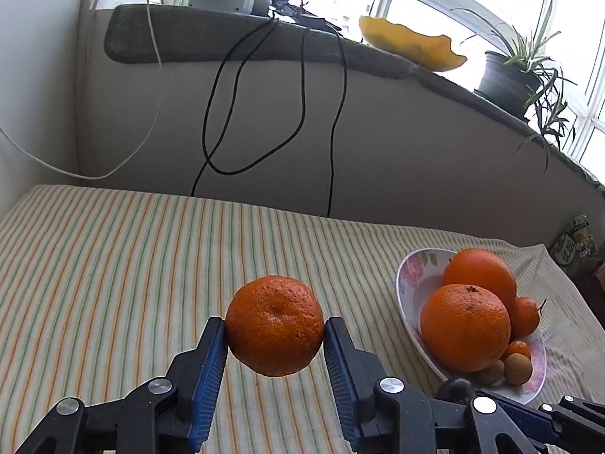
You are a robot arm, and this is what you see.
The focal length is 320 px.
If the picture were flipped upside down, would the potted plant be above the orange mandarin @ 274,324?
no

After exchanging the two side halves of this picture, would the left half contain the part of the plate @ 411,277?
yes

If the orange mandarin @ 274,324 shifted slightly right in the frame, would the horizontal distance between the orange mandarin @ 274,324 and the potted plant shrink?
yes

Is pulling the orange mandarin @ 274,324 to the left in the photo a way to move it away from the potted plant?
yes

